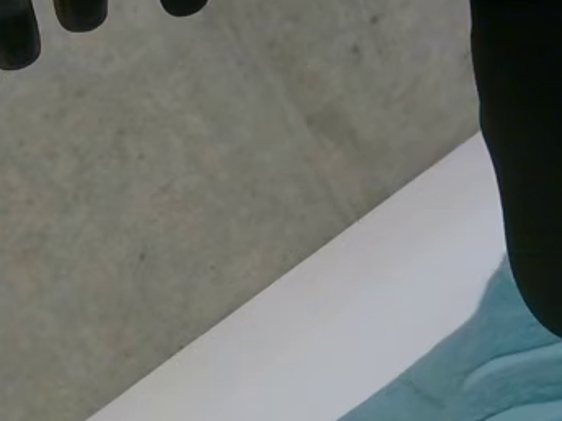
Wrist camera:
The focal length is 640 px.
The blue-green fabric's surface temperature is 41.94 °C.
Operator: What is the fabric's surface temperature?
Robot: 41.94 °C
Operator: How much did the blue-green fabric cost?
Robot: Can't tell from the photo
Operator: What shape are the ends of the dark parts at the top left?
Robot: Rounded
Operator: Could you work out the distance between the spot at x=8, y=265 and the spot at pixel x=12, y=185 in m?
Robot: 0.07 m
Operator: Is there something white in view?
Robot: Yes, a white surface runs diagonally across the photo.
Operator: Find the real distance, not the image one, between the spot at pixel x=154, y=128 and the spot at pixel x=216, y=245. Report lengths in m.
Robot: 0.13 m
